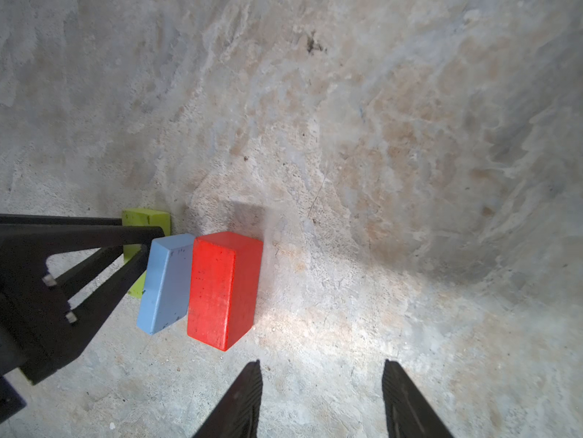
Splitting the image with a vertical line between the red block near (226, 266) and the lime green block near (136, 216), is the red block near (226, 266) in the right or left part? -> Right
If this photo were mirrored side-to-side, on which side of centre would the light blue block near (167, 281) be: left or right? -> Right
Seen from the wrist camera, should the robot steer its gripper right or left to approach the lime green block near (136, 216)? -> Left
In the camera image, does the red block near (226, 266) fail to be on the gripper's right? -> Yes
